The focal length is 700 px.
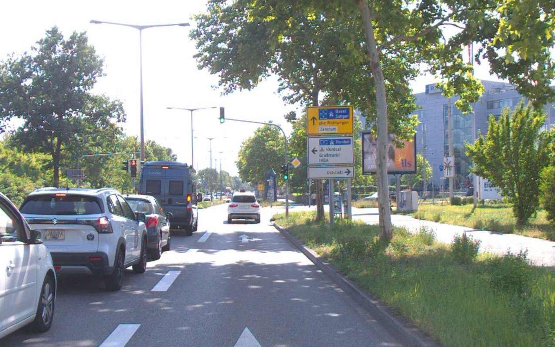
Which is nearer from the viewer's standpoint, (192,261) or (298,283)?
(298,283)

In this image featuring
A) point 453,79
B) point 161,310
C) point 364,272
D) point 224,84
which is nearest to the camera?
point 161,310

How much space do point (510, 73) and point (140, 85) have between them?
23516mm

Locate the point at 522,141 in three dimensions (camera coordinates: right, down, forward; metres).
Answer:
(10.35, -1.29, 29.88)

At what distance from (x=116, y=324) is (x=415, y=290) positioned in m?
3.67

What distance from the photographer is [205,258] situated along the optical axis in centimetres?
1699

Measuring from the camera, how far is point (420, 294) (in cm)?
868

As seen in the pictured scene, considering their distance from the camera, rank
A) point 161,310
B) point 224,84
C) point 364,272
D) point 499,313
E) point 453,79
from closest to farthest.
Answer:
point 499,313 < point 161,310 < point 364,272 < point 453,79 < point 224,84

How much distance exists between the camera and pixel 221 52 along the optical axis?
3046 centimetres

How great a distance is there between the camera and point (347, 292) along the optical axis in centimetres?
1128

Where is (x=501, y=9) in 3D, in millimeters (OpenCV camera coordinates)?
(2309, -1608, 7309)

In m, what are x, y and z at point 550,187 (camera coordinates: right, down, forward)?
(9.18, 0.45, 23.81)

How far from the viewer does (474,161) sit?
2984 centimetres

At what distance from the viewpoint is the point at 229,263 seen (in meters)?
15.7

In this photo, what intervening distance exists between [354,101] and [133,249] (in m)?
21.7

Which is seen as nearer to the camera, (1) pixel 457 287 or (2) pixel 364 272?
(1) pixel 457 287

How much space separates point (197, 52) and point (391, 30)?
47.0 feet

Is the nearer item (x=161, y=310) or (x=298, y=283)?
(x=161, y=310)

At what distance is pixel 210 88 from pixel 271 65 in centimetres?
311

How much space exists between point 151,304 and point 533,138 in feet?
76.4

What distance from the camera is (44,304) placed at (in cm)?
763

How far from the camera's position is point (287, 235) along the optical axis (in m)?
26.3

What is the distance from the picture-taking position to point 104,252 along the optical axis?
10.6 metres
